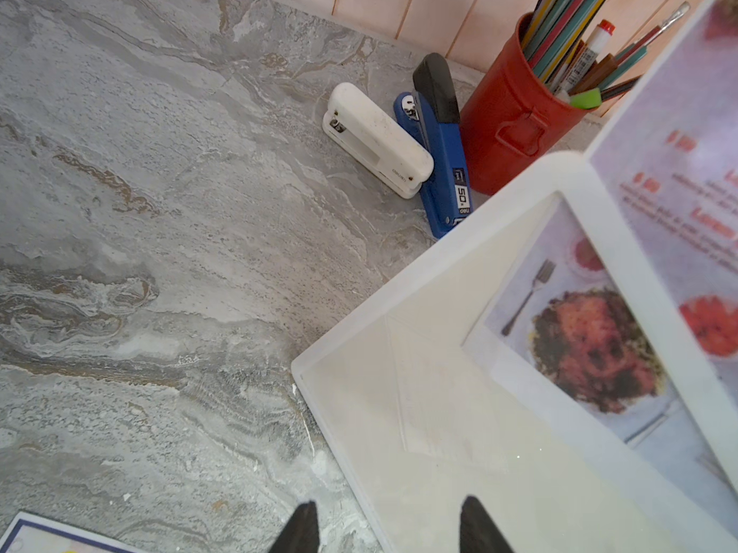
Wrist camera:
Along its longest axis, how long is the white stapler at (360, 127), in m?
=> 0.099 meters
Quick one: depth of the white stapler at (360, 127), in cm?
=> 30.2 centimeters
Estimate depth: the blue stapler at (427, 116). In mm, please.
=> 325 millimeters
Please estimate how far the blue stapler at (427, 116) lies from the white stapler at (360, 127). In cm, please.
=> 6.7 centimeters
